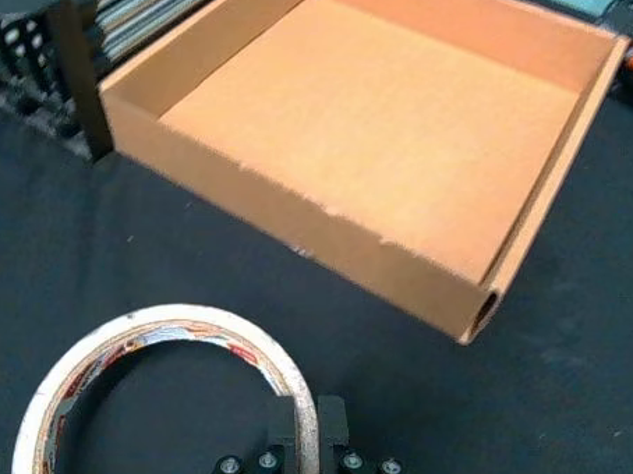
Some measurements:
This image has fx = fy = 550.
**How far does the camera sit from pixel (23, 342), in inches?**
Pixel (23, 342) sits about 8.4 in away.

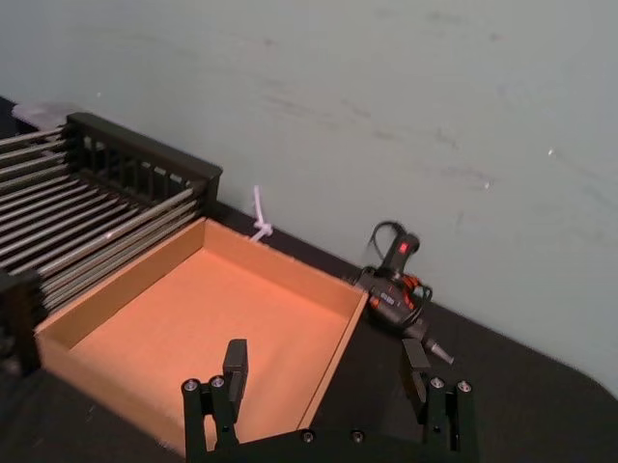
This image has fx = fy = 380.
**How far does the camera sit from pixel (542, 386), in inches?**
Pixel (542, 386) sits about 15.1 in away.

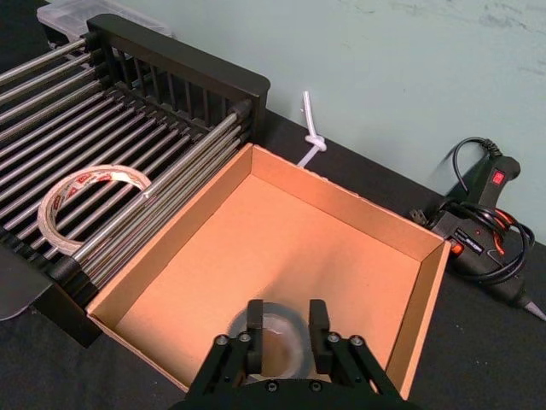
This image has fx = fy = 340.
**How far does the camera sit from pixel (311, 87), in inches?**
Pixel (311, 87) sits about 14.8 in away.

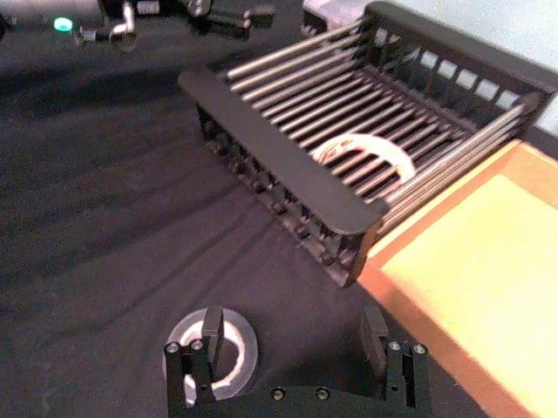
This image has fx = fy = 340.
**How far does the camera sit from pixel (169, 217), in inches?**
Pixel (169, 217) sits about 12.3 in away.

